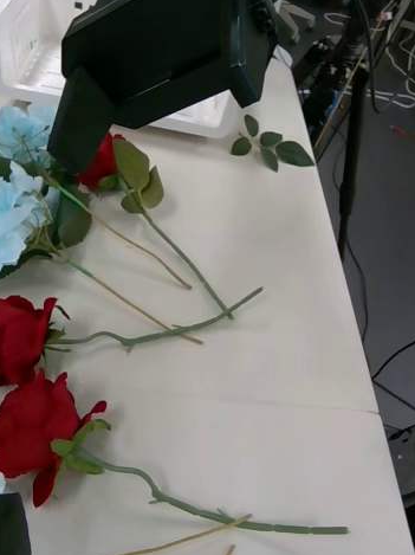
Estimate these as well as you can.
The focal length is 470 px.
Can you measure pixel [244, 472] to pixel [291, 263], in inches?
approx. 11.6 in

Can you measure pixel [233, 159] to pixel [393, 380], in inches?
approx. 41.6 in

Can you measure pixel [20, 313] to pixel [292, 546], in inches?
approx. 12.2 in

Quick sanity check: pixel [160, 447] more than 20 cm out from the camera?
yes

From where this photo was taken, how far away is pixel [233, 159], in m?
approx. 0.757 m

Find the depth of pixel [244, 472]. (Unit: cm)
approx. 42.4 cm

